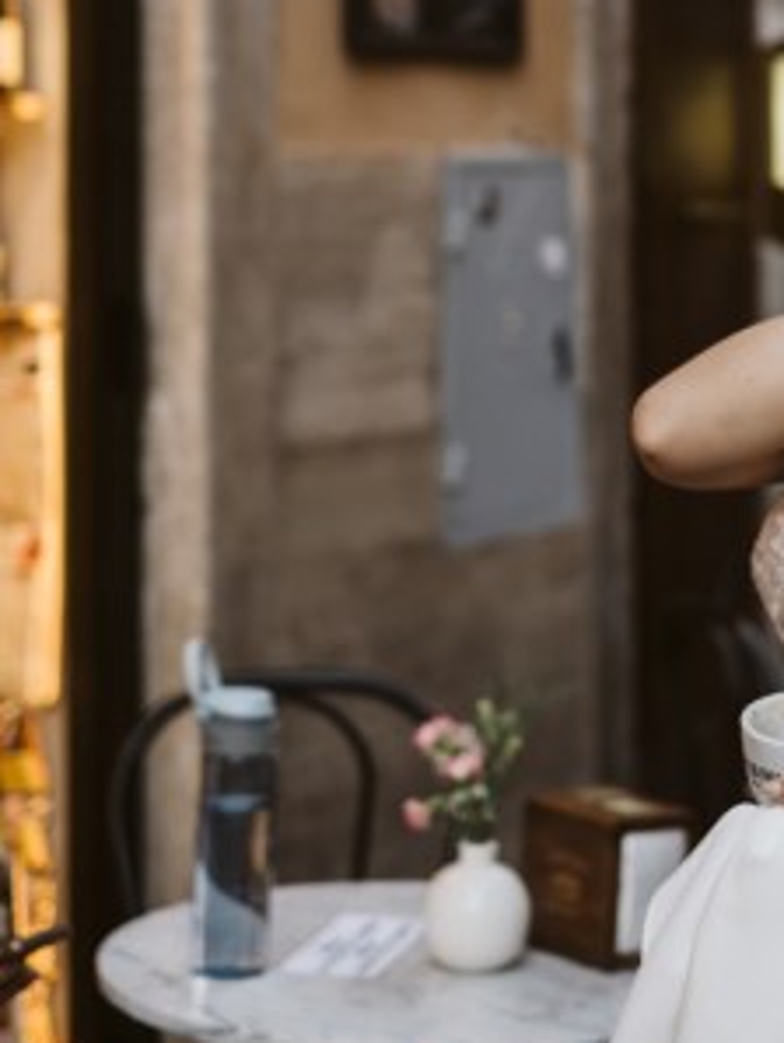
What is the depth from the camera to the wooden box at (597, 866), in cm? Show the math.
Edges: (607, 786), (607, 969)
True span parallel to the image plane ≈ 22.2 cm
Apparent span = 969 - 786 = 183 px
Focal length ≈ 2670 px
Depth = focal length · true span / apparent span = 2670 · 22.2 / 183 = 323.9 cm
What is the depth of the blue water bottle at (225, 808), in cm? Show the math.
Edges: (202, 641), (213, 980)
True span parallel to the image plane ≈ 40.5 cm
Apparent span = √((213 - 202)² + (980 - 641)²) = 339 px
Depth = focal length · true span / apparent span = 2670 · 40.5 / 339 = 319.0 cm
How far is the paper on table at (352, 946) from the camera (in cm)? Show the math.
Edges: (282, 972), (421, 923)
True span parallel to the image plane ≈ 18.0 cm
Apparent span = √((421 - 282)² + (972 - 923)²) = 147 px
Depth = focal length · true span / apparent span = 2670 · 18.0 / 147 = 326.9 cm
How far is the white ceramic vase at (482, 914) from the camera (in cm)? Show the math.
Edges: (476, 842), (476, 973)
True span parallel to the image plane ≈ 15.7 cm
Apparent span = 973 - 842 = 131 px
Depth = focal length · true span / apparent span = 2670 · 15.7 / 131 = 320.0 cm
